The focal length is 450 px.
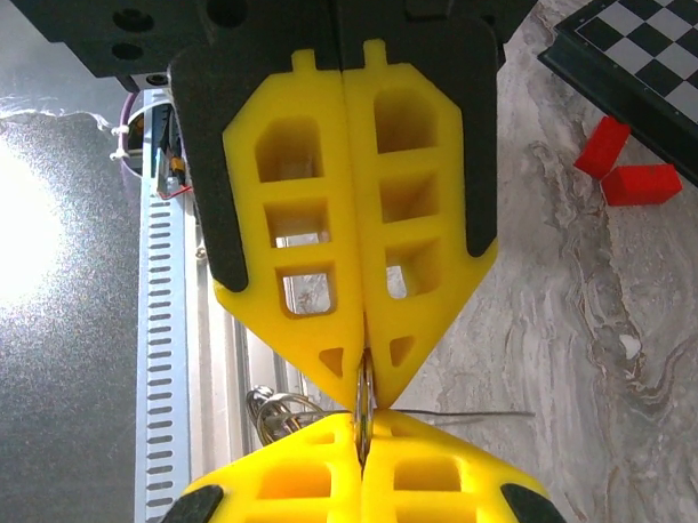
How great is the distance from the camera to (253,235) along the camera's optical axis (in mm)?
74

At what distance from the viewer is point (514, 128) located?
0.48m

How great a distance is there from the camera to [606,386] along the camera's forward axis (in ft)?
1.23

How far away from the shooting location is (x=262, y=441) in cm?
34.1

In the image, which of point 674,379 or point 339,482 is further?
point 674,379

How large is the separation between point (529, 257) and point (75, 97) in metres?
0.48

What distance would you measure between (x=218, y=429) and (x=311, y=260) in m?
0.31

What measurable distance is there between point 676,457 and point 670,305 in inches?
5.27

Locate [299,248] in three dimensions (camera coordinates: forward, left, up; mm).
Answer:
(76, 8, 2)

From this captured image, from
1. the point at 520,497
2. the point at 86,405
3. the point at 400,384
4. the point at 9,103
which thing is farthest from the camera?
the point at 9,103

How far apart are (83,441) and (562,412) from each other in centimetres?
37.9

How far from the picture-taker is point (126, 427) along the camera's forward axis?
1.124 ft

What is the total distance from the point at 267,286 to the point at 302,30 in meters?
0.04

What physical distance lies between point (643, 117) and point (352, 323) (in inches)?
20.55

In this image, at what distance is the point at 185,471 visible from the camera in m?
0.33

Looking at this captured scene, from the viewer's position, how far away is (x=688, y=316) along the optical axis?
15.90 inches

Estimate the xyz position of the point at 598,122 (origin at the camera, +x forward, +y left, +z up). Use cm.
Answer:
(48.9, -27.6, 15.4)

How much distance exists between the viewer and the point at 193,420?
1.136ft

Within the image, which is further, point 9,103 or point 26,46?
point 26,46

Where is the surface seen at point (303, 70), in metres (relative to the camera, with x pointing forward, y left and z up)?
(0.069, 0.007, 0.030)

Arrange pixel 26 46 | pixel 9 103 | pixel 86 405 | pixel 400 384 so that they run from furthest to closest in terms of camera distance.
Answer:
pixel 26 46, pixel 9 103, pixel 86 405, pixel 400 384

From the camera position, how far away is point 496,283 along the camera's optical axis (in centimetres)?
40.6

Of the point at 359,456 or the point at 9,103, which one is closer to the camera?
the point at 359,456
